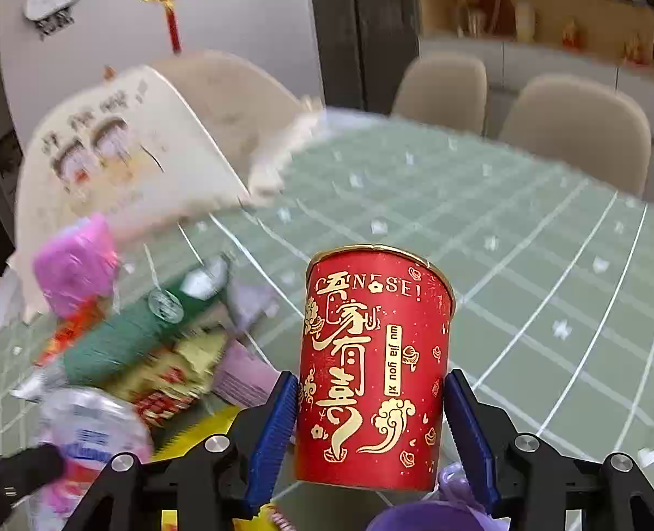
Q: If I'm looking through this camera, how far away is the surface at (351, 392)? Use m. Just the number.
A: 0.097
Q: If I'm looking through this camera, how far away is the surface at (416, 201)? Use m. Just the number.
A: 0.349
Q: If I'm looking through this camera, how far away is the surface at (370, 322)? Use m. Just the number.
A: 0.107
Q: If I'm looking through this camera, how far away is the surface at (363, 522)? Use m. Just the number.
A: 0.126
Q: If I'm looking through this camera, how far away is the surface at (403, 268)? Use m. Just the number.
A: 0.120
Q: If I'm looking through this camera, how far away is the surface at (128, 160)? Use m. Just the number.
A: 0.361
